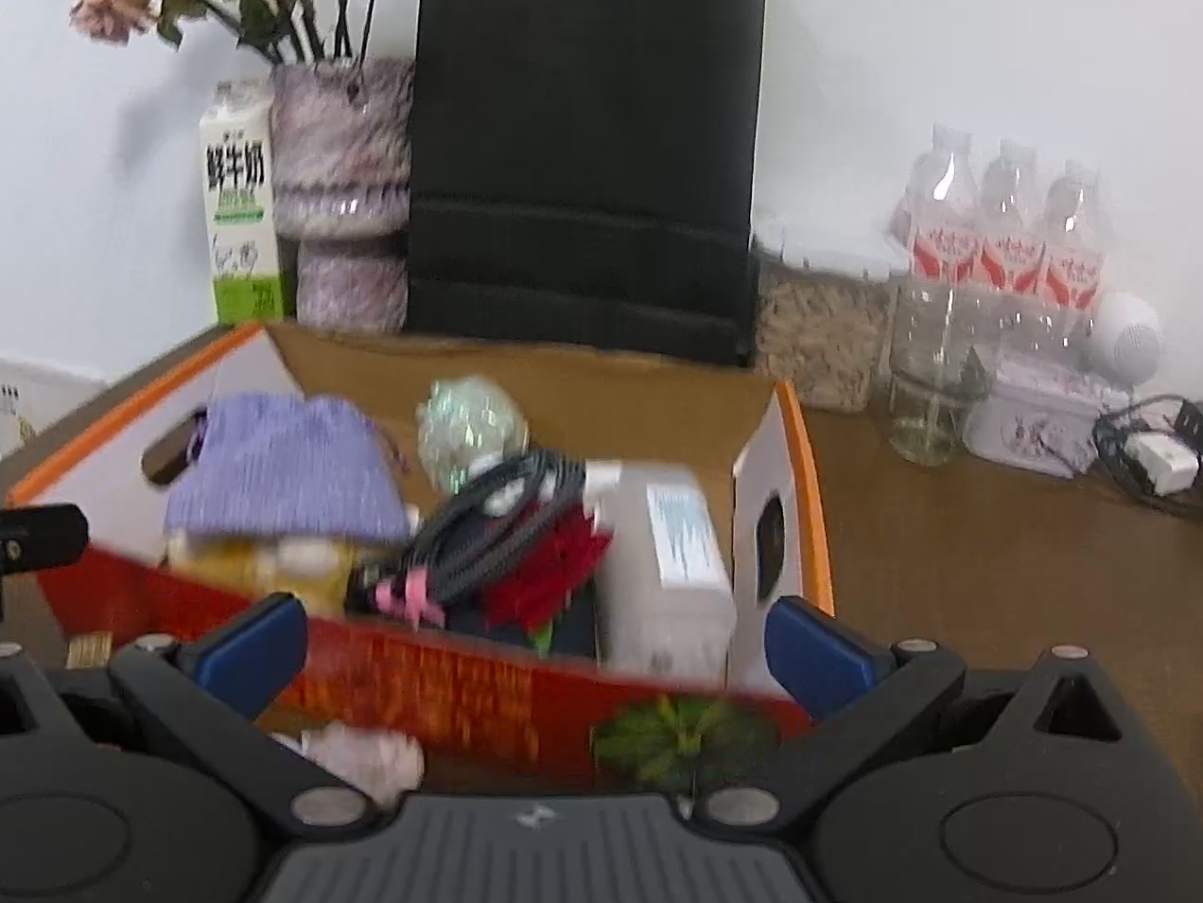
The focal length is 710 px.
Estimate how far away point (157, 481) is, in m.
0.329
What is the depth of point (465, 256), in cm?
52.7
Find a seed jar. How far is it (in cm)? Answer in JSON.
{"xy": [817, 328], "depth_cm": 47.6}
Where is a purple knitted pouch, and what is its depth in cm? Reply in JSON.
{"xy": [292, 475], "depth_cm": 29.9}
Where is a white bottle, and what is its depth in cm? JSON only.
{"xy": [671, 556], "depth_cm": 24.6}
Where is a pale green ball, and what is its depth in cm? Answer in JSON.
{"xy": [467, 428], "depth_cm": 37.2}
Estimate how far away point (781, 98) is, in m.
0.505
